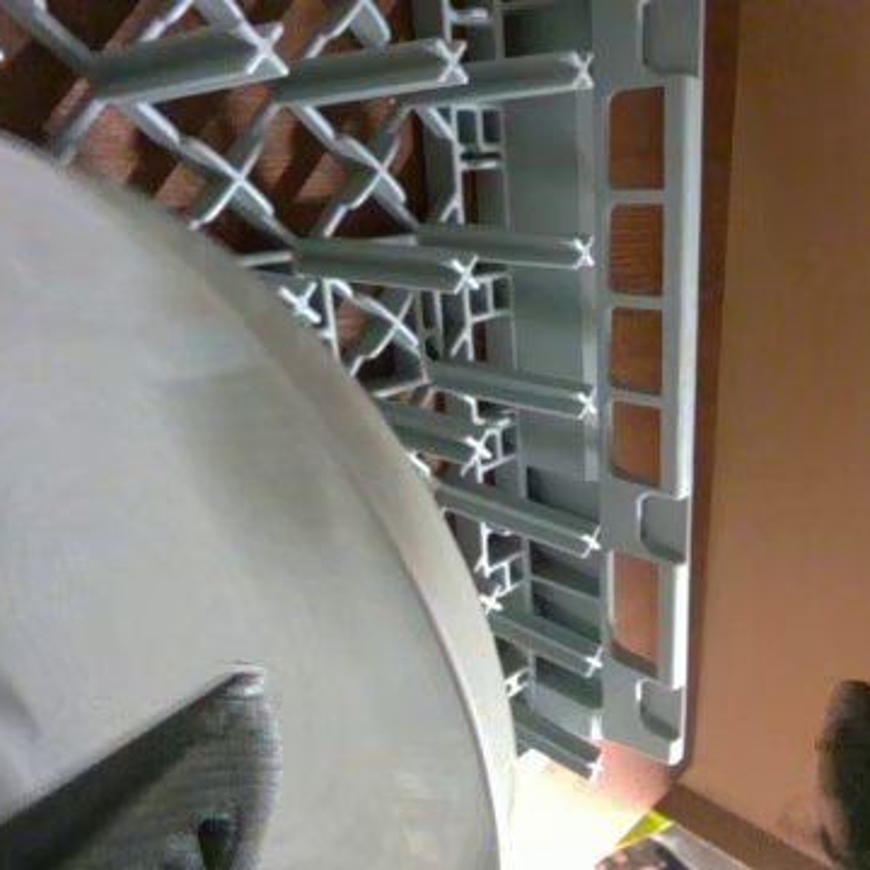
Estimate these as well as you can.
[INFO] measured depth of the grey dishwasher rack at (653, 363) (centimetres): 31.8
[INFO] left or right the grey dishwasher rack at (653, 363): right
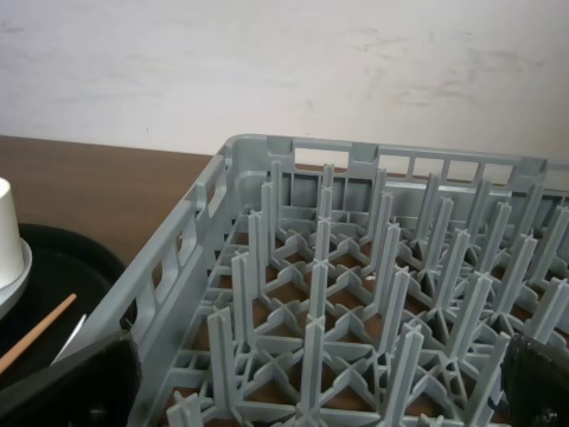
[INFO] measured depth of the dishwasher rack at (419, 298) (centimetres): 34.7
[INFO] left or right the dishwasher rack at (419, 298): right
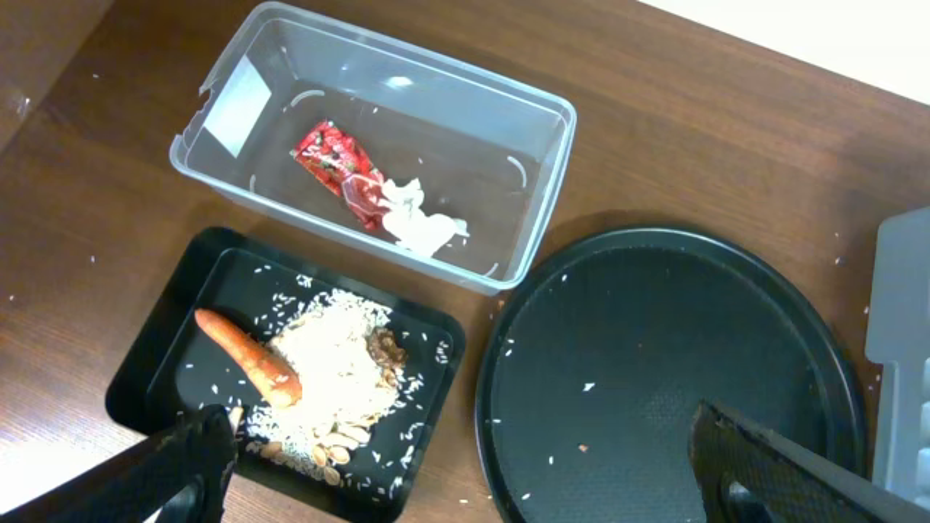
[INFO] measured depth of the red wrapper at (332, 156) (centimetres): 49.0
[INFO] left or right the carrot at (249, 353): left
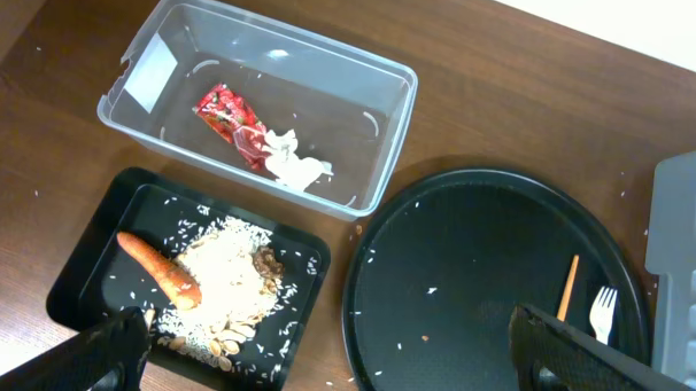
[INFO] measured depth of the carrot at (160, 266) (centimetres): 42.4
[INFO] left or right the red wrapper at (227, 111): left
